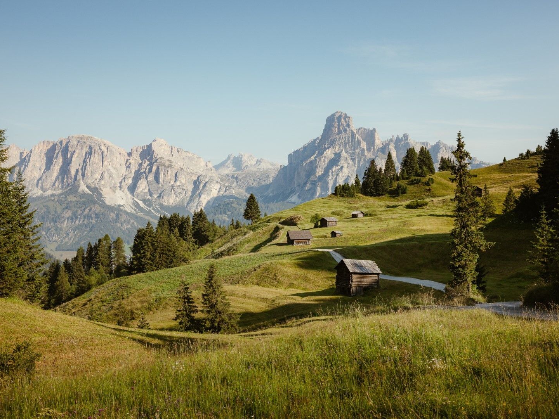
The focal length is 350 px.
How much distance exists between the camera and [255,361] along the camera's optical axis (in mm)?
8086

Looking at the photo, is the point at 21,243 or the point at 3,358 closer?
the point at 3,358

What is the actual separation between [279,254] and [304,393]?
74122 millimetres

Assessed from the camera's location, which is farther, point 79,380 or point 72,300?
point 72,300

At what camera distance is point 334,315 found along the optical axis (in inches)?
822

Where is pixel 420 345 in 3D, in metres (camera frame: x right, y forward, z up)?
(3.10, 7.63, -2.99)

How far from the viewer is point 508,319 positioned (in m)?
11.0

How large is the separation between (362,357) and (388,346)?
2.52ft

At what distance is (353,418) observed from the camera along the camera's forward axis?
16.3 ft

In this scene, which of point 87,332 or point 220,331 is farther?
point 220,331

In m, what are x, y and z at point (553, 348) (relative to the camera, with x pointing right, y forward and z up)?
(5.34, 6.65, -2.71)

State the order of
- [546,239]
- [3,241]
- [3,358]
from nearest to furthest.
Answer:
[3,358] → [3,241] → [546,239]

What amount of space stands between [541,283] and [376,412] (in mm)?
37006

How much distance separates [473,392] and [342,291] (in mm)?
49963

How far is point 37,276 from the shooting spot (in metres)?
56.0

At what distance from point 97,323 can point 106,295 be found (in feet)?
159

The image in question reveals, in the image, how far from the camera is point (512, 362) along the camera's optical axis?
6161 millimetres

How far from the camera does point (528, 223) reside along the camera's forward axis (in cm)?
6853

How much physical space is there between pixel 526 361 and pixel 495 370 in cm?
79

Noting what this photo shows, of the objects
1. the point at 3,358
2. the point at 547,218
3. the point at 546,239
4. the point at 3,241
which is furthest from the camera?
the point at 547,218

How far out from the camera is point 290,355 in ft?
26.4

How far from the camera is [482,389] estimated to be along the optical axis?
5.35m

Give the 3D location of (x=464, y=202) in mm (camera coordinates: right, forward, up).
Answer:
(20247, 37657, 765)
